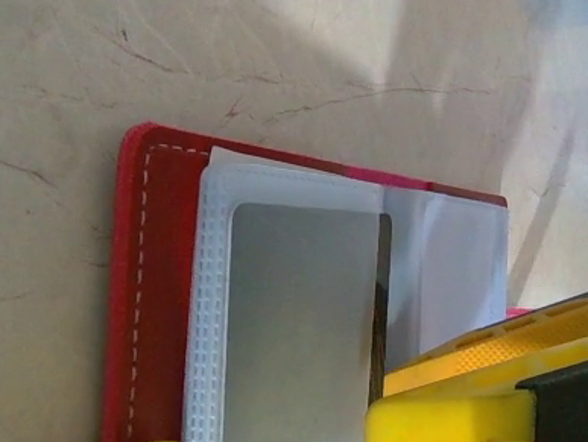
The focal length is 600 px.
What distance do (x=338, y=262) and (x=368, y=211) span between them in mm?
15

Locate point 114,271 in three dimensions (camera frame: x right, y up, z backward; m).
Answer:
(-0.027, -0.008, -0.090)

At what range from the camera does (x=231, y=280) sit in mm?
95

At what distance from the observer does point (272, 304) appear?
10.4 cm

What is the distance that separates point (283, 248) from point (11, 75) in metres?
0.05

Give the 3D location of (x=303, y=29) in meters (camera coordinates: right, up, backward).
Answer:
(0.002, 0.040, -0.128)

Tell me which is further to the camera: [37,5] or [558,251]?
[558,251]

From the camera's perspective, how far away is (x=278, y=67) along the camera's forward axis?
122mm

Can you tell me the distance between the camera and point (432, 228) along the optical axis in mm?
157

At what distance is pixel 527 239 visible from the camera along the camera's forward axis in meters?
0.25

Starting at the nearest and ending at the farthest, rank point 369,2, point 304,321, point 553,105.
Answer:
point 304,321 → point 369,2 → point 553,105

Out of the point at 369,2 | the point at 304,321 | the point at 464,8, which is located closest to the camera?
the point at 304,321

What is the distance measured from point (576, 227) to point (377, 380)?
0.741ft

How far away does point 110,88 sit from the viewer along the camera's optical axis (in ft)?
0.30

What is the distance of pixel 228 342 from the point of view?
95 millimetres

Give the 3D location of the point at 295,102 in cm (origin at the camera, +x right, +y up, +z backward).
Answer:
(0.0, 2.5, -12.7)

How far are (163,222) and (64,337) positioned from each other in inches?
0.87

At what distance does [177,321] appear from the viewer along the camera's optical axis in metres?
0.09

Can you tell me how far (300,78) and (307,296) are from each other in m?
0.05

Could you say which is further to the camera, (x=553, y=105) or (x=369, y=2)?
(x=553, y=105)

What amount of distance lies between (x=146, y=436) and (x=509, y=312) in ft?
0.59

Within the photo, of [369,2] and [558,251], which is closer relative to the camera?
[369,2]

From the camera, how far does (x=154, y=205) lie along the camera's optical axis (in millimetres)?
91
